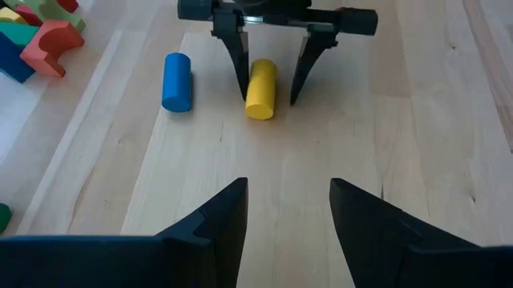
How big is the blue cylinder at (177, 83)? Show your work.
Physical size ≈ 6.6 cm
Opposite edges: (177, 53), (177, 112)
Size in pixels = 112 − 53 = 59 px
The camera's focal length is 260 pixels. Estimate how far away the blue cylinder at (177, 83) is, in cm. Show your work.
Distance from the camera = focal length × physical size ÷ size in pixels = 260 × 6.6 ÷ 59 = 29.1 cm
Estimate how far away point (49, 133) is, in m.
0.275
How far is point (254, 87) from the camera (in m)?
0.268
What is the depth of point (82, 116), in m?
0.283
